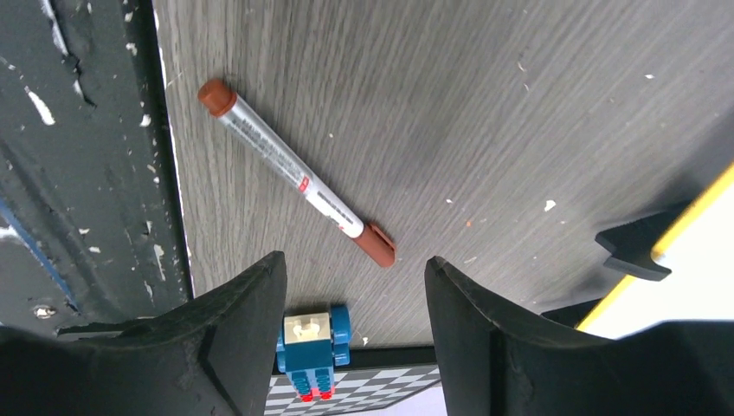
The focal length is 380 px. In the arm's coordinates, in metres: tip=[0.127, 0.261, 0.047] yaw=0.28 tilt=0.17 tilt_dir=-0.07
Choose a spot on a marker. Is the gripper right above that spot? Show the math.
Marker: pixel (228, 107)
Where the gripper would land: (342, 186)
Offset right in the picture ≈ -0.036 m
Offset up in the picture ≈ 0.056 m
Picture right, in the arm's axes = (cos(yaw), sin(yaw)) = (cos(0.28), sin(0.28)) = (0.961, 0.276)
Picture up, in the arm's axes = (-sin(yaw), cos(yaw)) = (-0.276, 0.961)
Move = offset right * picture right + offset up * picture up = -0.036 * (0.961, 0.276) + 0.056 * (-0.276, 0.961) = (-0.050, 0.044) m
New position = tip + move = (0.127, 0.261) + (-0.050, 0.044) = (0.077, 0.305) m
Length of the move = sqrt((-0.050)^2 + 0.044^2) = 0.067 m
Lined up (within 0.02 m)? 0.067 >= 0.02, so no
